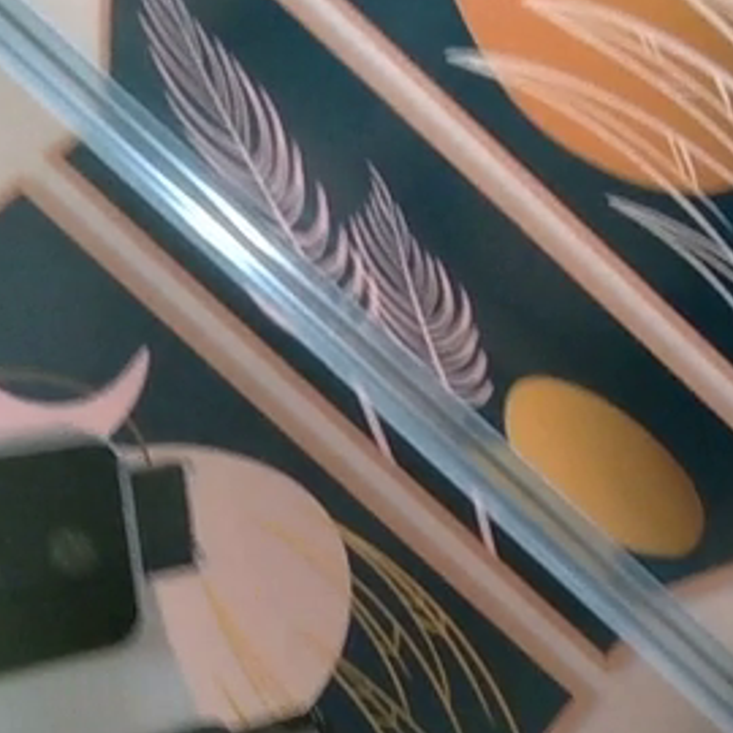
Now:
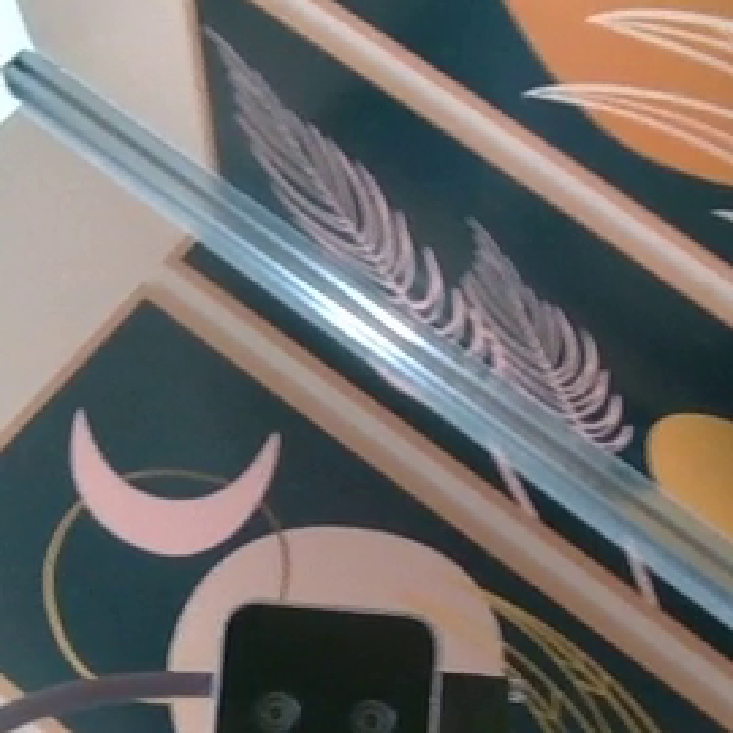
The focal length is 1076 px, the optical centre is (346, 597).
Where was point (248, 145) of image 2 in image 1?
[147, 49]
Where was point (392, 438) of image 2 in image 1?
[261, 366]
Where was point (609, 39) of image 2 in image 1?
[536, 21]
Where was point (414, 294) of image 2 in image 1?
[299, 228]
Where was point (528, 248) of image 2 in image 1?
[420, 201]
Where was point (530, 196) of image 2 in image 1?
[433, 153]
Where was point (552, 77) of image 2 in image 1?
[474, 45]
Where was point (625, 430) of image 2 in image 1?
[487, 387]
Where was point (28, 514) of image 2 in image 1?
out of view
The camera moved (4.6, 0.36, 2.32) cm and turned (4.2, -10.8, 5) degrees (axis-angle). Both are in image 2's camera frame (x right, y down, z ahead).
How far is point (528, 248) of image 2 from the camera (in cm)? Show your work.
Match in image 1: (420, 201)
Lens distortion: small
With the camera's turn undone = (420, 201) rotated by (-4.2, 10.8, -5) degrees = (592, 265)
Disparity in x = 592 - 528 = 64 px
Pixels from centre = 592 - 346 = 246 px
Depth = (focal length * move right - pixels from centre * move ahead) / disparity = (1076 * 4.6 - 246 * 2.32) / 64 = (4949.6 - 570.72) / 64 = 4378.88 / 64 = 68.4 cm
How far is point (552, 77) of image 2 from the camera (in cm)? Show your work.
Match in image 1: (474, 45)
Lens distortion: small
With the camera's turn undone = (474, 45) rotated by (-4.2, 10.8, -5) degrees = (632, 106)
Disparity in x = 632 - 552 = 80 px
Pixels from centre = 632 - 346 = 286 px
Depth = (focal length * move right - pixels from centre * move ahead) / disparity = (1076 * 4.6 - 286 * 2.32) / 80 = (4949.6 - 663.52) / 80 = 4286.08 / 80 = 53.6 cm
